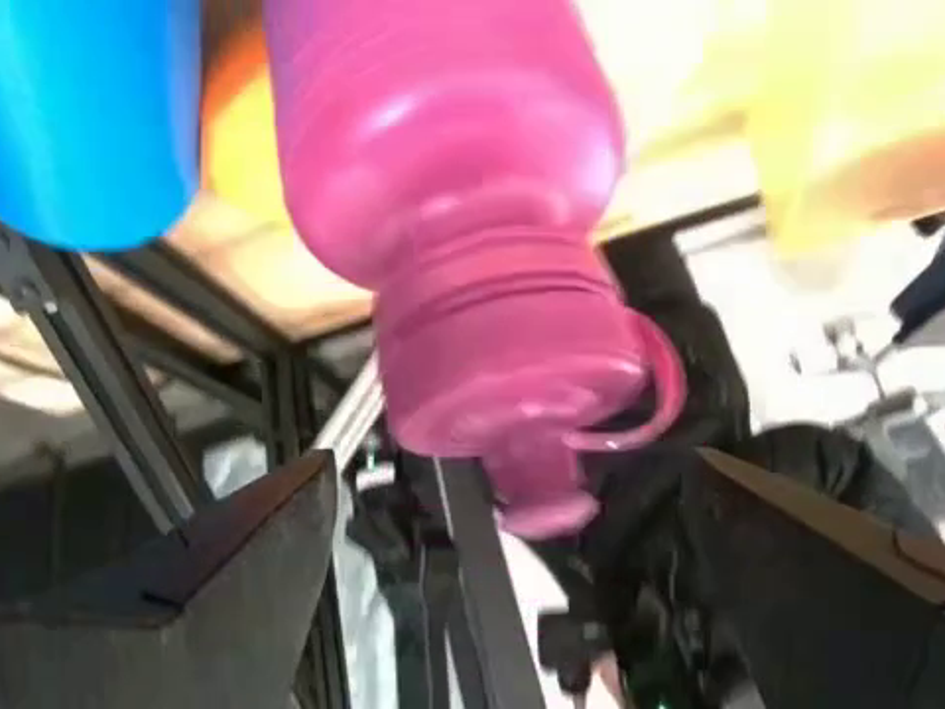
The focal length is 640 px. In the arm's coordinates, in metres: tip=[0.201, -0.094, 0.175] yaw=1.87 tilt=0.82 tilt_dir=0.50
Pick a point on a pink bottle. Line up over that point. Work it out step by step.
Pink bottle: pixel (451, 217)
Going straight down, the gripper lands at: (515, 471)
Gap right in the picture ~ -0.002 m
Gap up in the picture ~ 0.014 m
Picture right, in the arm's axes = (cos(yaw), sin(yaw)) = (cos(1.87), sin(1.87)) = (-0.295, 0.956)
Picture up, in the arm's axes = (-sin(yaw), cos(yaw)) = (-0.956, -0.295)
Move = gap right * picture right + gap up * picture up = -0.002 * (-0.295, 0.956) + 0.014 * (-0.956, -0.295) = (-0.013, -0.006) m
Goal = tip + move = (0.201, -0.094) + (-0.013, -0.006) = (0.188, -0.100) m
Distance to move = sqrt((-0.013)**2 + (-0.006)**2) = 0.014 m
Already lined up (within 0.02 m)? 0.014 < 0.02, so yes
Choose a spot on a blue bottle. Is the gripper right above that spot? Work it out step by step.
Blue bottle: pixel (67, 99)
Going straight down, the gripper lands at: (515, 471)
Gap right in the picture ~ -0.088 m
Gap up in the picture ~ -0.014 m (measured in the arm's xy plane; from this camera angle, the point appears above the landing spot)
Picture right, in the arm's axes = (cos(yaw), sin(yaw)) = (cos(1.87), sin(1.87)) = (-0.295, 0.956)
Picture up, in the arm's axes = (-sin(yaw), cos(yaw)) = (-0.956, -0.295)
Move = gap right * picture right + gap up * picture up = -0.088 * (-0.295, 0.956) + (-0.014) * (-0.956, -0.295) = (0.039, -0.080) m
Goal = tip + move = (0.201, -0.094) + (0.039, -0.080) = (0.240, -0.174) m
Distance to move = sqrt(0.039**2 + (-0.080)**2) = 0.089 m
Lined up (within 0.02 m)? 0.089 >= 0.02, so no
